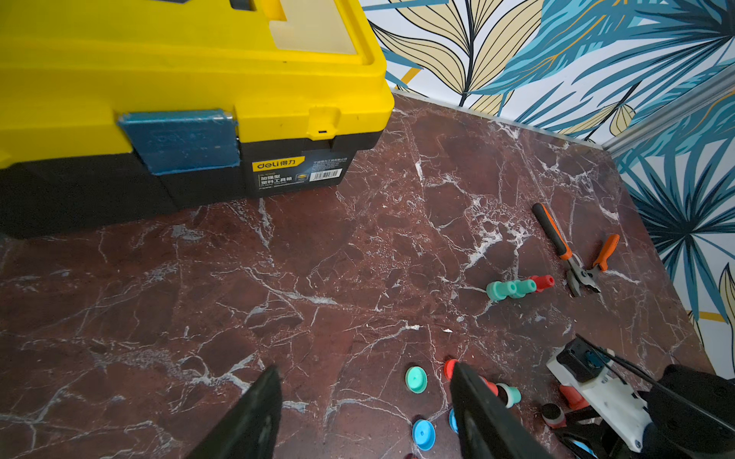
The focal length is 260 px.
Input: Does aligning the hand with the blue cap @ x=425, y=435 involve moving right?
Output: Yes
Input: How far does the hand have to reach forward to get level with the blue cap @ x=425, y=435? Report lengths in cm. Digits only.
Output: 10.2
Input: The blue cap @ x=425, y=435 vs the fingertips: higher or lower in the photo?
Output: Lower
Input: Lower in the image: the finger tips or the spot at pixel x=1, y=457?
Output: The spot at pixel x=1, y=457
